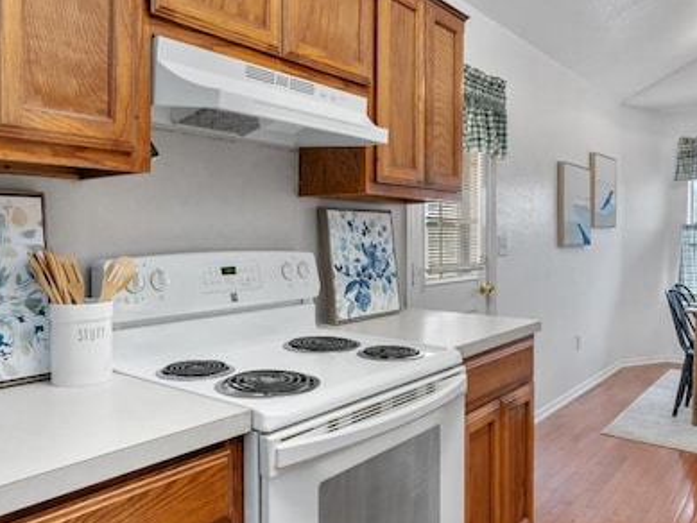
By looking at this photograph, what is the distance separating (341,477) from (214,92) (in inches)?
35.1

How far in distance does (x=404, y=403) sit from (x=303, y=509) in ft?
1.17

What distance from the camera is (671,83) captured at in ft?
16.8

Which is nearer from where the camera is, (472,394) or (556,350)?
(472,394)

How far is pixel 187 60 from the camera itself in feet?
4.48

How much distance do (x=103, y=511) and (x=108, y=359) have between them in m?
0.49

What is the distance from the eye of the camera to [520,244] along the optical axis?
3.69 m

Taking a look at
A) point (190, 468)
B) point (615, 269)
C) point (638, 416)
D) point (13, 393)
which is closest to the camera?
point (190, 468)

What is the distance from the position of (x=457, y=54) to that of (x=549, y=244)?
2068mm

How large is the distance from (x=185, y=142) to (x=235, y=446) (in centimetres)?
95

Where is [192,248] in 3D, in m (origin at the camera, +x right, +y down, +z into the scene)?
(-0.46, -0.04, 1.76)

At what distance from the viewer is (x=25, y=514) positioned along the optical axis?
2.84ft

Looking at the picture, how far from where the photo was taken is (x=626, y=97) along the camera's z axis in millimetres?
5168

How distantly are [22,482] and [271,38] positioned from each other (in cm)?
120

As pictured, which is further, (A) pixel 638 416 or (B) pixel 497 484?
(A) pixel 638 416

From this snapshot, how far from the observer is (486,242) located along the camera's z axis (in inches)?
133

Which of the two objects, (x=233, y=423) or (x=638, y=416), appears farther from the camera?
(x=638, y=416)

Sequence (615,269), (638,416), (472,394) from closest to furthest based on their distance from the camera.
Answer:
(472,394) < (638,416) < (615,269)

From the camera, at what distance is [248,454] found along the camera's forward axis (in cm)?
115

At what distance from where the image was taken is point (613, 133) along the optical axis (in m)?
5.05

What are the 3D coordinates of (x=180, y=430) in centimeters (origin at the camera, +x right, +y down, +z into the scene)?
(-29, 29, 103)

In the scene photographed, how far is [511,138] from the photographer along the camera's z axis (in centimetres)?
358

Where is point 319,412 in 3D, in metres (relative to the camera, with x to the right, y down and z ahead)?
(-0.06, 0.31, 1.22)
